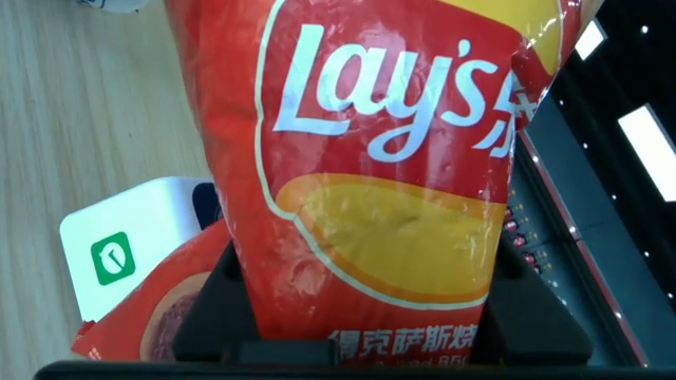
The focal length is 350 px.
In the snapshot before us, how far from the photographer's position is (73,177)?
0.16 m

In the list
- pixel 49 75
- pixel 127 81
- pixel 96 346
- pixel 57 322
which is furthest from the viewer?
pixel 127 81

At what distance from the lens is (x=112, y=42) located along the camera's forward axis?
0.22 m

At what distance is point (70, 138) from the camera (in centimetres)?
16.6

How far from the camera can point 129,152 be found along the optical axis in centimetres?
19.8

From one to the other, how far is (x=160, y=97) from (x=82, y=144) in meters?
0.09

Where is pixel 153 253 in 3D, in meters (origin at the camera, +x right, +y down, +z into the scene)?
(-0.070, 0.024, 0.133)

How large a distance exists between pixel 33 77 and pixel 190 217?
108 mm

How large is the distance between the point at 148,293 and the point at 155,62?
8.44 inches

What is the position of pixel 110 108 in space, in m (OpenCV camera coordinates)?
(-0.130, -0.048, 0.198)

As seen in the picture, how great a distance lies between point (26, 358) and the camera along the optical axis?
117mm

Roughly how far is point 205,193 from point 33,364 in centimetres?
8.2

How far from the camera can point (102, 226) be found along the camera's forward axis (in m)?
0.14

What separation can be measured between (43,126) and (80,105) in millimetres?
28

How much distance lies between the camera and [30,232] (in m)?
0.13

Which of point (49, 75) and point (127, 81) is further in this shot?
point (127, 81)

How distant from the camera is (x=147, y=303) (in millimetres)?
101

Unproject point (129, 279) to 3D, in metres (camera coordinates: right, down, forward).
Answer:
(-0.080, 0.034, 0.133)

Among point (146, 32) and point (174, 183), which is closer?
point (174, 183)

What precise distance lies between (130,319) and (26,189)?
84mm

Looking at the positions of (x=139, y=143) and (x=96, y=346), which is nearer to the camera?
(x=96, y=346)

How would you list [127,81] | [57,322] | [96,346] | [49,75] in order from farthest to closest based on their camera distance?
[127,81] > [49,75] > [57,322] > [96,346]

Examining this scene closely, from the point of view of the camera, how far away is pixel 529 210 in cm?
172.8
